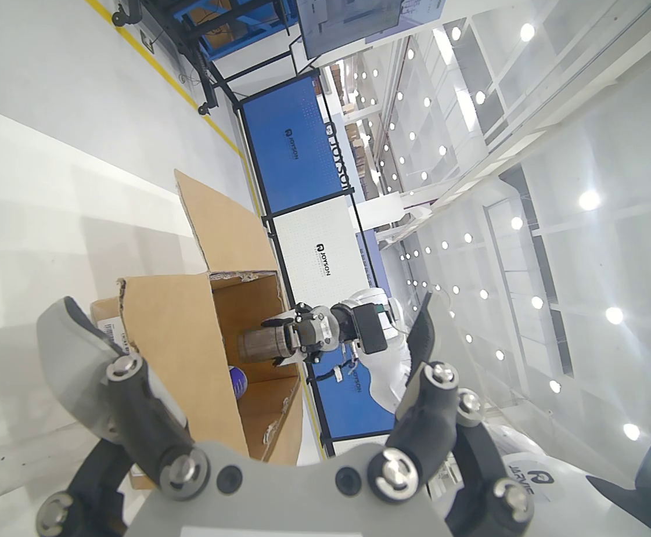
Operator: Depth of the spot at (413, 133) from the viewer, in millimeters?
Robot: About 6606 millimeters.
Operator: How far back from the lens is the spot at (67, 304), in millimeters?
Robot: About 77 millimeters.
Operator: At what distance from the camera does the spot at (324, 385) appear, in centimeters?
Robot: About 325.0 centimeters.
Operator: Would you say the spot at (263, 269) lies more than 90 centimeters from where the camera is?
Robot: No.
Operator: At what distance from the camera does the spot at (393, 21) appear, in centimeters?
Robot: About 238.6 centimeters.
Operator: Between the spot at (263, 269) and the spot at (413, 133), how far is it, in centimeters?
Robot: About 714.9 centimeters.
